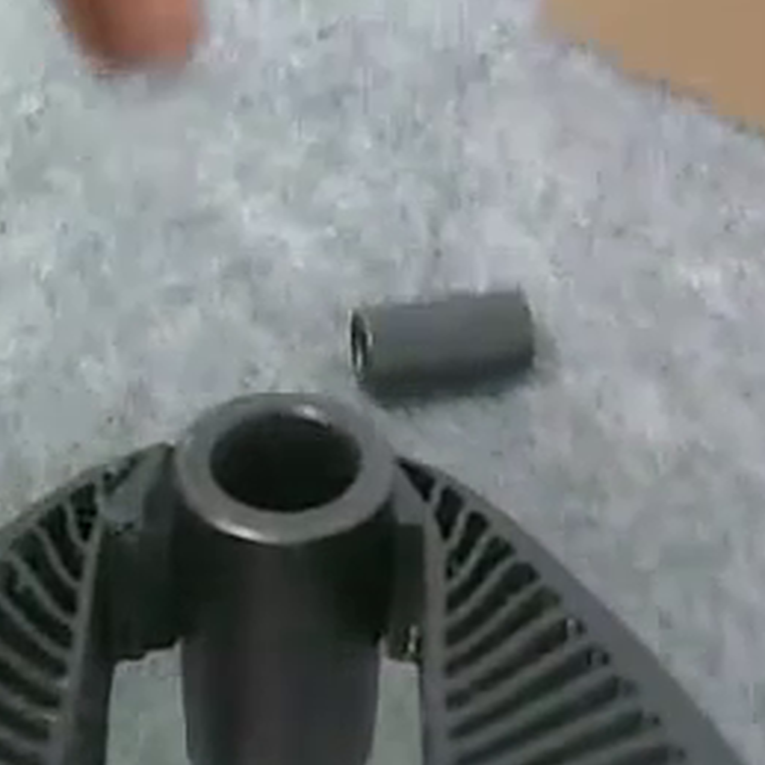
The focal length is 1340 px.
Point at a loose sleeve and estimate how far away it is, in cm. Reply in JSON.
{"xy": [441, 344], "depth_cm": 25.5}
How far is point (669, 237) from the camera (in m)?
0.29
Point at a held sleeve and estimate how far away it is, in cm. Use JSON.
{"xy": [282, 636], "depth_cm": 11.8}
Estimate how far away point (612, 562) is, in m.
0.25
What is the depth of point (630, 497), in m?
0.26
